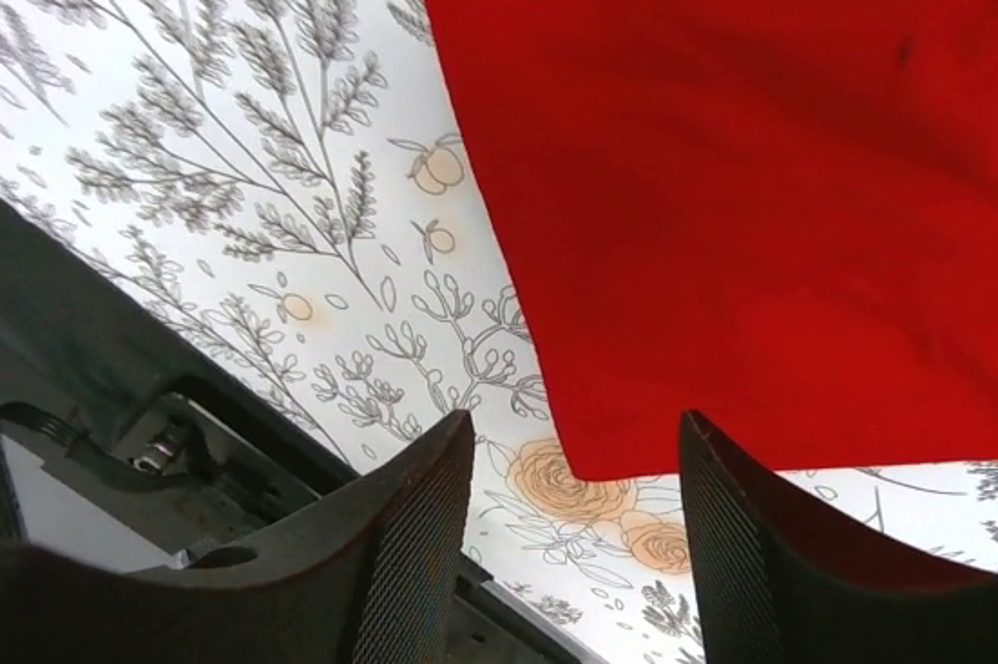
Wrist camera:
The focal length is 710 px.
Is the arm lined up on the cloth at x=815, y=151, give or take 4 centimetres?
No
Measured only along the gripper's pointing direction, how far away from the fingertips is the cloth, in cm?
3.9
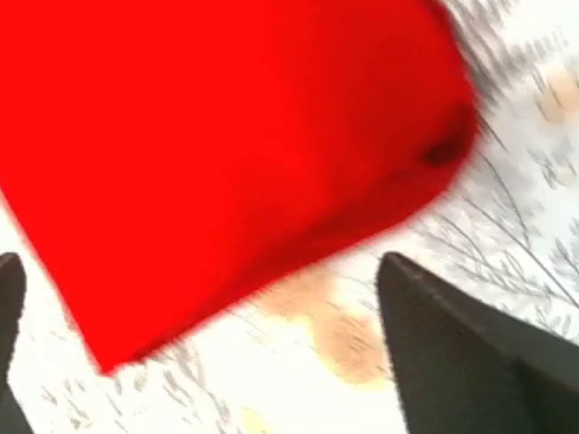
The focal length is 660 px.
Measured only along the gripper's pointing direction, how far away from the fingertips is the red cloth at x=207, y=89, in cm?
10.3
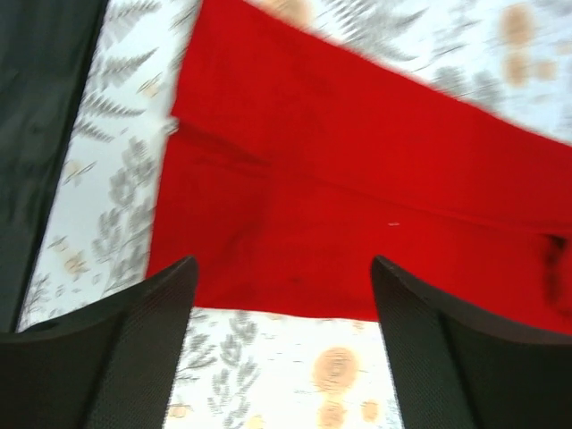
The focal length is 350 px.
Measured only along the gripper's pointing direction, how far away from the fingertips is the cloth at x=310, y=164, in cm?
12.5
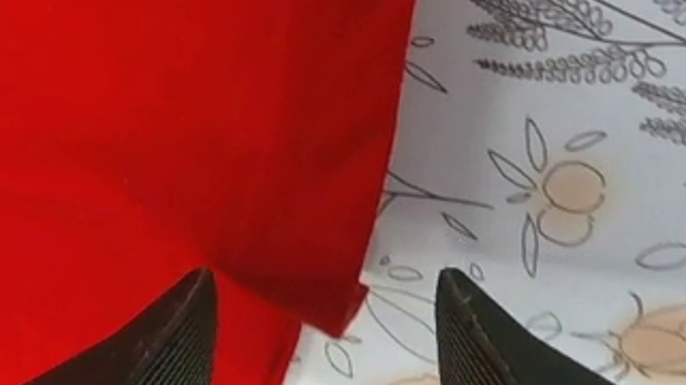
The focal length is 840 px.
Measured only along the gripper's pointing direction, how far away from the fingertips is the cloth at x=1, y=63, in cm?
3.9
